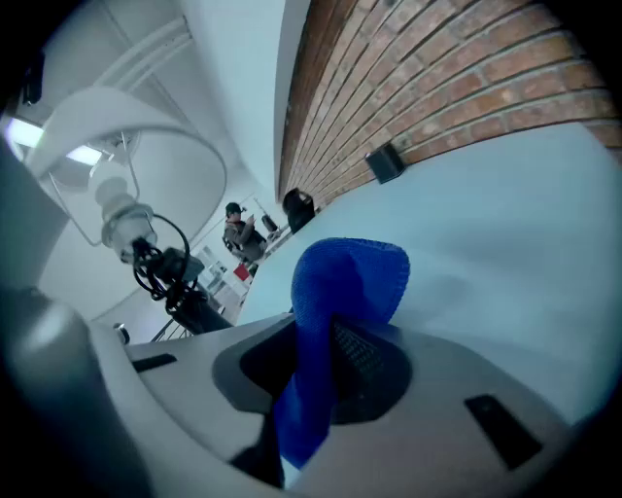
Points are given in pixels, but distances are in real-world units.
Report the point-to-point distance between the spot at pixel <318, 347> and the spot at pixel <411, 155>.
=> Around 650 mm.
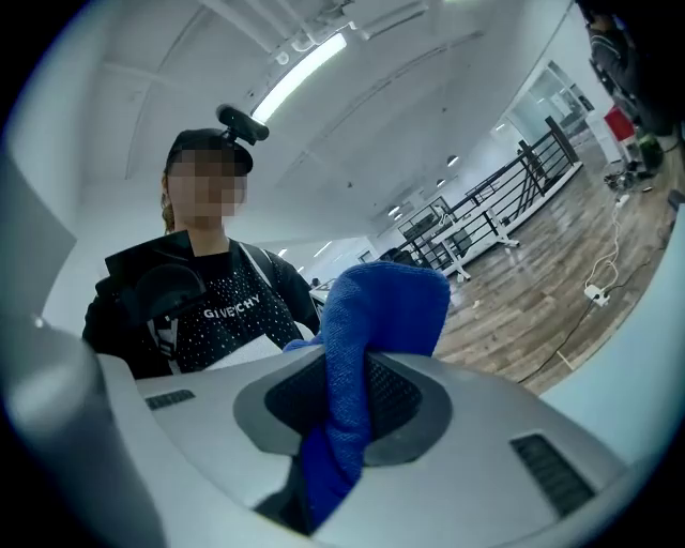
Report the point-to-point distance between the spot at pixel <286, 132> and the spot at pixel <297, 156>.
=> Around 549 mm.
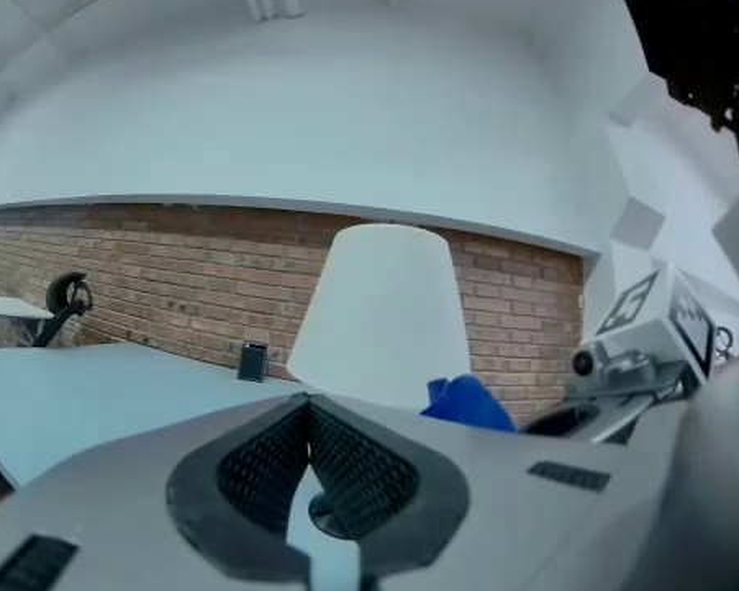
Report the point-to-point distance between the spot at pixel <408, 264> and the spot at pixel <315, 357>.
=> Around 127 mm.
